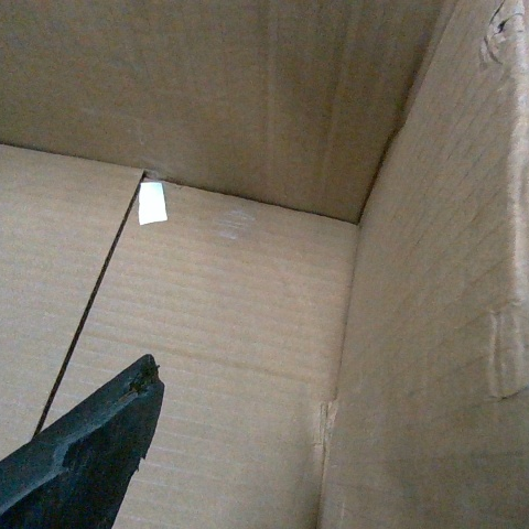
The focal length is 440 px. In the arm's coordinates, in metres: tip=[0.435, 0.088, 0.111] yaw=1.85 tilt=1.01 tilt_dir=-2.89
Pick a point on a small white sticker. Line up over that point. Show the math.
Small white sticker: at (152, 201)
Where the gripper would land: (308, 444)
Error right in the picture ≈ -0.103 m
Error up in the picture ≈ 0.143 m
Picture right, in the arm's axes = (cos(yaw), sin(yaw)) = (cos(1.85), sin(1.85)) = (-0.276, 0.961)
Picture up, in the arm's axes = (-sin(yaw), cos(yaw)) = (-0.961, -0.276)
Move = error right × picture right + error up × picture up = -0.103 × (-0.276, 0.961) + 0.143 × (-0.961, -0.276) = (-0.109, -0.138) m
Goal = tip + move = (0.435, 0.088) + (-0.109, -0.138) = (0.326, -0.050) m
Distance to move = √((-0.109)² + (-0.138)²) = 0.176 m
Lined up before moving (within 0.02 m)? 0.176 ≥ 0.02, so no
